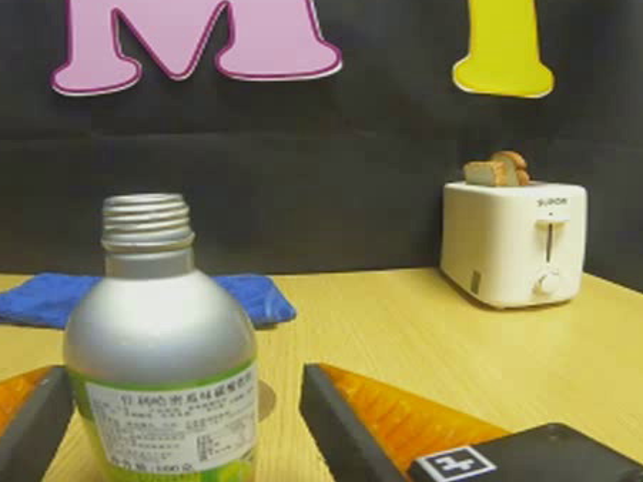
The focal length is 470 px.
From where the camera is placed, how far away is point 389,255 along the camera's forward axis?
2.203 feet

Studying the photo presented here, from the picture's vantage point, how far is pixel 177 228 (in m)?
0.147

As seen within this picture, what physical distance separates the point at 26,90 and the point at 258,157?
0.331 m

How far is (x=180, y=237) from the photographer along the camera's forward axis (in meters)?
0.147

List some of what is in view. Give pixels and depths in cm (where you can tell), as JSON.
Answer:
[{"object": "table", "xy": [552, 368], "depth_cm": 35.0}, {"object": "water bottle", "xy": [160, 368]}]

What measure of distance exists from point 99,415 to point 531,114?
0.680m

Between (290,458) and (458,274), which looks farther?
(458,274)

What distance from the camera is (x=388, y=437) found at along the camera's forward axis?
0.353 ft

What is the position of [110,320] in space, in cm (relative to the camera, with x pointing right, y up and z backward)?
(-6.5, -2.9, -13.5)

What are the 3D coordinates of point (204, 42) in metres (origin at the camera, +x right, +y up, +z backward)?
(-0.128, 0.281, -0.522)

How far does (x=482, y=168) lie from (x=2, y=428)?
0.582m

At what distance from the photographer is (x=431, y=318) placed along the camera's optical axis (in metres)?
0.481

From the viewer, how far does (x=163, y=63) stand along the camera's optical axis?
52.3 cm

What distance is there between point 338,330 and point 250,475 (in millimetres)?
284

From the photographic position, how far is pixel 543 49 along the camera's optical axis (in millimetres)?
586

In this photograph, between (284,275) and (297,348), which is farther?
(284,275)

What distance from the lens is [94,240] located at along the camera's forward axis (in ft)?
1.963

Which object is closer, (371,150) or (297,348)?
(297,348)
